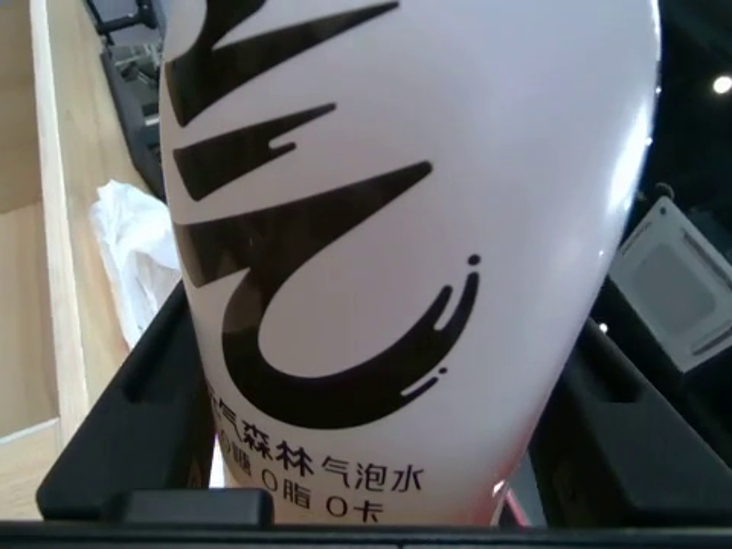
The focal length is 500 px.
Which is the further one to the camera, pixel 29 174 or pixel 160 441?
pixel 29 174

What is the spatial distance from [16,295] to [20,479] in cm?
81.0

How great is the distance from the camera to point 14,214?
40.42 inches

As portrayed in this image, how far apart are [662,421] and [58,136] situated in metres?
0.489

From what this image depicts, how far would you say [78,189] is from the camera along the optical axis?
1.393ft

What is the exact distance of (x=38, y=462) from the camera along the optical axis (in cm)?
27.5

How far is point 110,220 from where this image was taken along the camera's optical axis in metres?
0.400

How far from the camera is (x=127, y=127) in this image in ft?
2.622

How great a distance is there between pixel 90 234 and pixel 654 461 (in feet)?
1.428

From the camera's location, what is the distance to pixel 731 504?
6.7 centimetres

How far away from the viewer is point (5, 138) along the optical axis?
90.1cm

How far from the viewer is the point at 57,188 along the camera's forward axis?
1.266 feet

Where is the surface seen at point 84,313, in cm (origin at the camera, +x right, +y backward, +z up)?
(-19.8, -33.7, -2.7)

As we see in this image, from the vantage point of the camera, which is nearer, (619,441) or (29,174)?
(619,441)

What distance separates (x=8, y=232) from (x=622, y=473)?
48.30 inches

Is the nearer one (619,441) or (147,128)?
(619,441)

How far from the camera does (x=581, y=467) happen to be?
8.0cm

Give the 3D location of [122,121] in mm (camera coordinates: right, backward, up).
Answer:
(-403, -799, 253)

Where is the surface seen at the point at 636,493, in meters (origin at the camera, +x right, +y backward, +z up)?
(0.035, -0.068, -0.028)

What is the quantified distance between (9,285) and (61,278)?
762 millimetres
